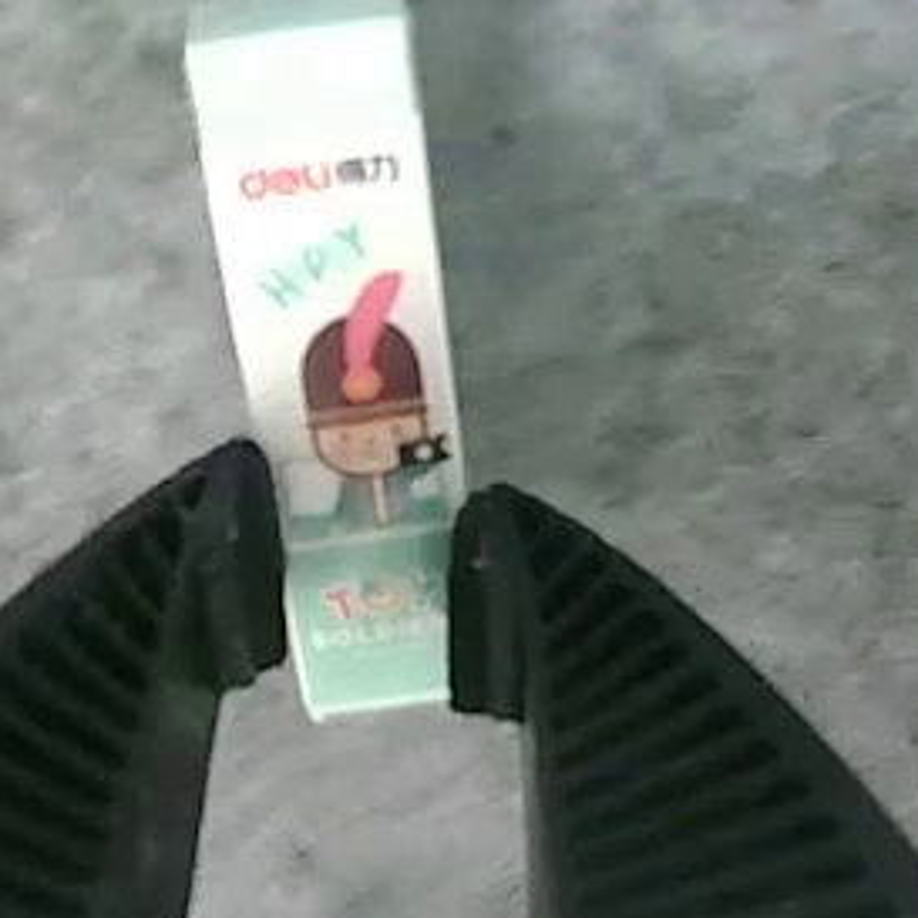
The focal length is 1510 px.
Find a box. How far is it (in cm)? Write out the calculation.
Position in the image: (311, 237)
Opposite edges: (239, 359), (445, 327)
Size in the image = sqrt((445 - 239)**2 + (359 - 327)**2) = 208 px
Physical size ~ 1.6 cm
Depth = focal length * physical size / size in the image = 1510 * 1.6 / 208 = 11.6 cm
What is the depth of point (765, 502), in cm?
13.8
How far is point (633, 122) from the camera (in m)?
0.13
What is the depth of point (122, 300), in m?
0.13
